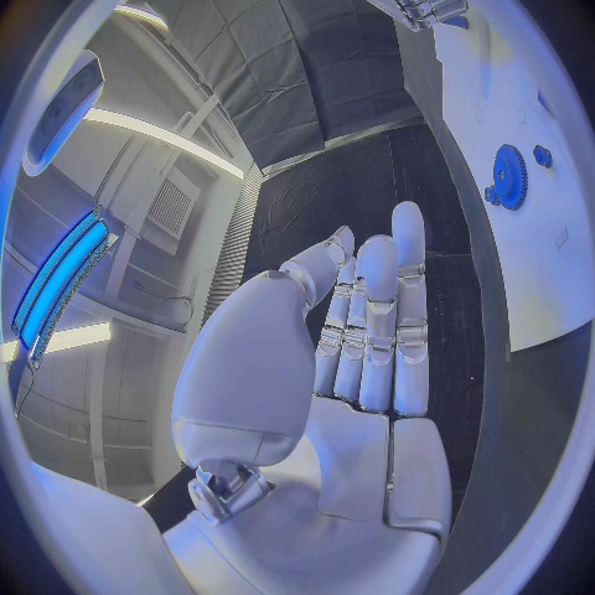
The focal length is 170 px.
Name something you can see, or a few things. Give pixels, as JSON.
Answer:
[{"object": "blue gear", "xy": [508, 174]}]

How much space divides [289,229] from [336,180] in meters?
0.392

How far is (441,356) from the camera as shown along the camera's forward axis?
52.0cm

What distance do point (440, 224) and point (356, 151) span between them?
658 millimetres

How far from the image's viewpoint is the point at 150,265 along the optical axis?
1.390 m

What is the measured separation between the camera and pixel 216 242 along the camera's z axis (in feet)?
5.941

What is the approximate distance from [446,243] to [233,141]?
260.3cm

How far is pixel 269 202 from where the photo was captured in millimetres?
1231

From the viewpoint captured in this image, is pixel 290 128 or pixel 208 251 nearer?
pixel 290 128

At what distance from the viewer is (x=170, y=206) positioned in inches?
58.56

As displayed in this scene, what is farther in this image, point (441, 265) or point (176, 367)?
point (176, 367)

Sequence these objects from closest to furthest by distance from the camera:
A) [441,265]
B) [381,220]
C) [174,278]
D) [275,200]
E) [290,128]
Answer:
[441,265]
[381,220]
[290,128]
[275,200]
[174,278]

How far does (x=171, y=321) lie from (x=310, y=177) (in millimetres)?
1762

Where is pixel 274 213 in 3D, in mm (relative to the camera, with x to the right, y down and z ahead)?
(-186, -487, 1161)

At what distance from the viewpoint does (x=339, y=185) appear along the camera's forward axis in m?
0.933

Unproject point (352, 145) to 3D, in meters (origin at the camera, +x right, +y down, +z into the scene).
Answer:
(0.359, -0.841, 0.961)

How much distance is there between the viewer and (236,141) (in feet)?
6.343

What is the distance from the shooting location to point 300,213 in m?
1.026
